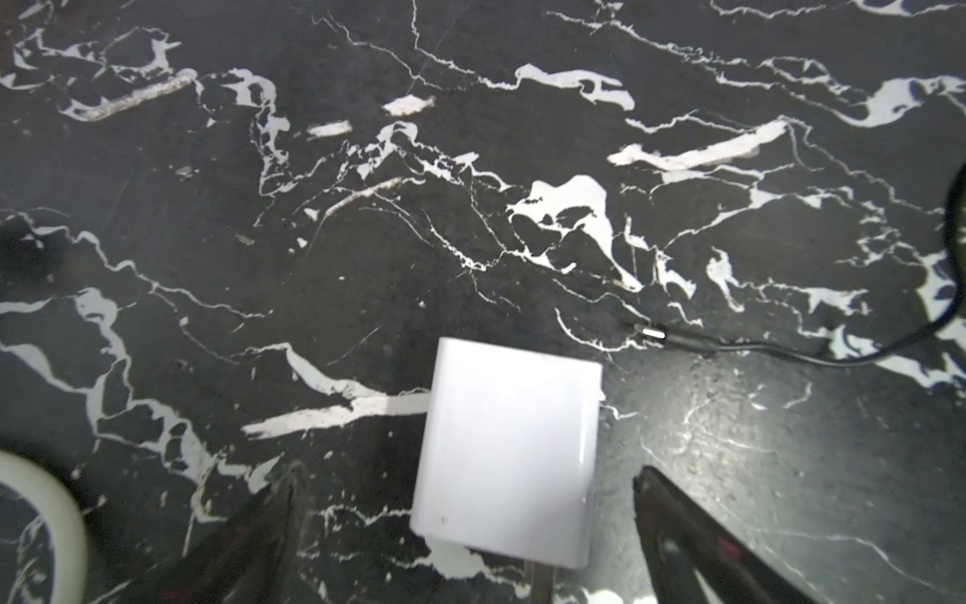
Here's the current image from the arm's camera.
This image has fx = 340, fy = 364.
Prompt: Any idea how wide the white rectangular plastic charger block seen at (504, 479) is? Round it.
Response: Maybe 5 centimeters.

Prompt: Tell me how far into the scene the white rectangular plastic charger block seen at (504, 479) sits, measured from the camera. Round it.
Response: Roughly 9 centimeters from the viewpoint.

